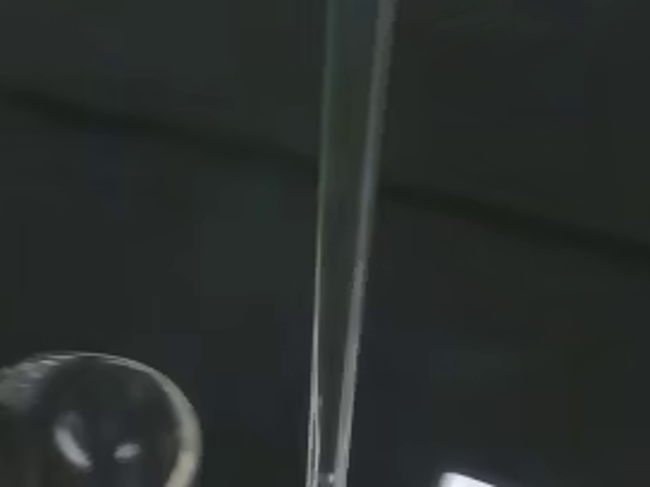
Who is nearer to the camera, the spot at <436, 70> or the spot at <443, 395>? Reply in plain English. It's the spot at <443, 395>.
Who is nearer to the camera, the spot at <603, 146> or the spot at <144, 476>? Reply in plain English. The spot at <144, 476> is nearer the lens.
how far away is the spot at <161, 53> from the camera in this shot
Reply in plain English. 69.5 centimetres, roughly.
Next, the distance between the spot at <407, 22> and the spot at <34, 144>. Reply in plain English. It comes to 19.6 centimetres.
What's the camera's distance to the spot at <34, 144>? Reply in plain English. I'd say 64.8 centimetres.
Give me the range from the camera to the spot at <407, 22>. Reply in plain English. I'd say 71.9 centimetres.
